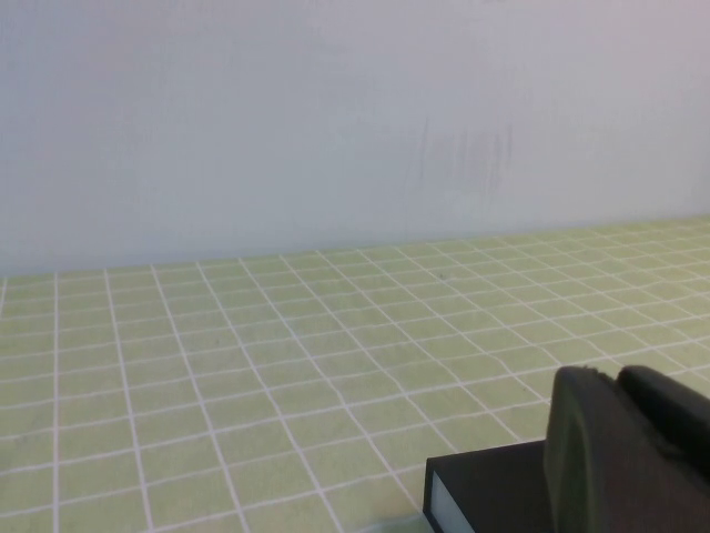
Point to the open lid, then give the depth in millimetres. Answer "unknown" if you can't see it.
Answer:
unknown
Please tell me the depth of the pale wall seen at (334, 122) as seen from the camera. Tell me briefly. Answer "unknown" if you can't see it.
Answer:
That's 755 millimetres.
